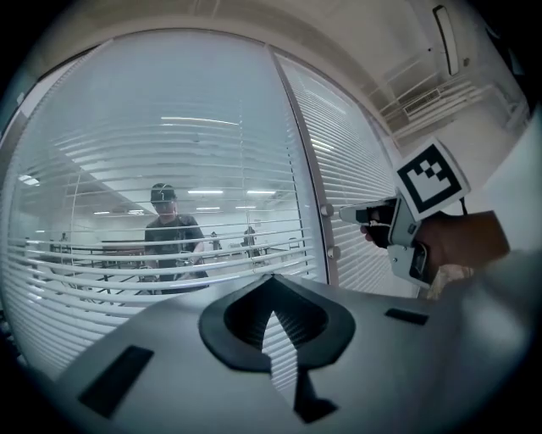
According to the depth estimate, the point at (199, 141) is 201 millimeters from the camera.
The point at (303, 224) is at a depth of 274 millimeters.
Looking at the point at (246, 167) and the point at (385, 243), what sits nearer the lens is the point at (385, 243).
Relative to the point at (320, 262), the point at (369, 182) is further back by 209 millimeters.
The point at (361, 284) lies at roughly 338 millimeters from the camera.
